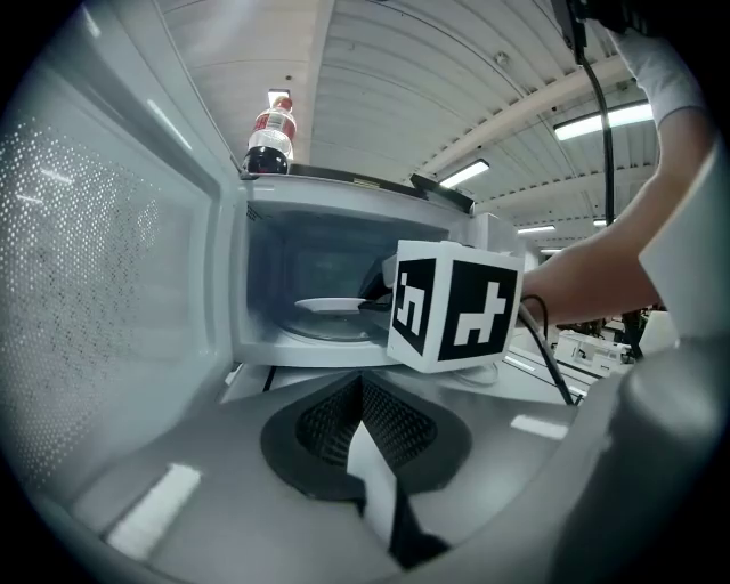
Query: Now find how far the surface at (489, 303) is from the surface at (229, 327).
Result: That's roughly 24.0 centimeters.
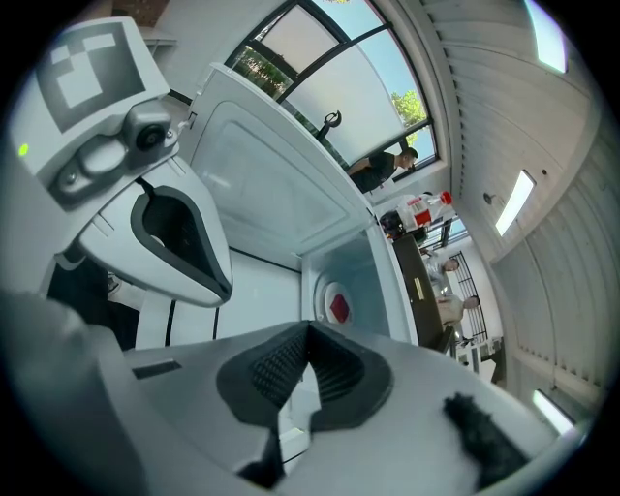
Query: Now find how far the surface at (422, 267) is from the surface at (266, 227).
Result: That's roughly 32.4 centimeters.
